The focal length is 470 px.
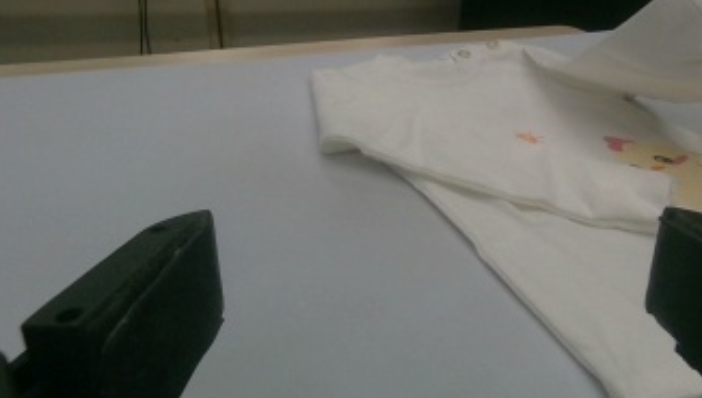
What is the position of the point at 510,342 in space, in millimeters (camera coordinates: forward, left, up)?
(191, -67, -60)

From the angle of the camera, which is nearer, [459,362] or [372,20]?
[459,362]

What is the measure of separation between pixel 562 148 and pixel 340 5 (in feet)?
4.758

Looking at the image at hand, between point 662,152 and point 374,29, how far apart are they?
1.532m

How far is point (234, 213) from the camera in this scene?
25.5 centimetres

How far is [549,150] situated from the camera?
0.331 meters

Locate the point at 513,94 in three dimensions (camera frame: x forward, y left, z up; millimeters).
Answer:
(413, -147, 95)

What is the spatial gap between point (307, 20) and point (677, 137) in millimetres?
1431

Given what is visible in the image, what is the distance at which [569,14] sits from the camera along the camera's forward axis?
111.7cm

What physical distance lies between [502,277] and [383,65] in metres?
0.274

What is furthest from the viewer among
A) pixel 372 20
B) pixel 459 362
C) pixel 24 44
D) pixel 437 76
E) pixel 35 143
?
pixel 372 20

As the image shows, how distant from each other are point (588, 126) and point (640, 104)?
92 millimetres

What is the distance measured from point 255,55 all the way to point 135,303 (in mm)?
492

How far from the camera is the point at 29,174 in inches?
10.87

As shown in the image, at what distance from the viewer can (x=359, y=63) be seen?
441mm

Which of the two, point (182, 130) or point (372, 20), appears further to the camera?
point (372, 20)

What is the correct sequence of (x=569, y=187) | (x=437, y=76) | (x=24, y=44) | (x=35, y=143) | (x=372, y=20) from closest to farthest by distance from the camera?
(x=569, y=187) < (x=35, y=143) < (x=437, y=76) < (x=24, y=44) < (x=372, y=20)

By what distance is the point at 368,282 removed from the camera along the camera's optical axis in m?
0.217

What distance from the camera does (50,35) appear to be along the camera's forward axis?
1.276m

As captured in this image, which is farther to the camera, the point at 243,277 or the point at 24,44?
the point at 24,44

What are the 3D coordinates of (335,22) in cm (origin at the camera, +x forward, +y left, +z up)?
(165.9, 5.0, 62.0)

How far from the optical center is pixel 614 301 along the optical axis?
0.208 m

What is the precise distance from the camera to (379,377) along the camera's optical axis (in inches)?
6.96
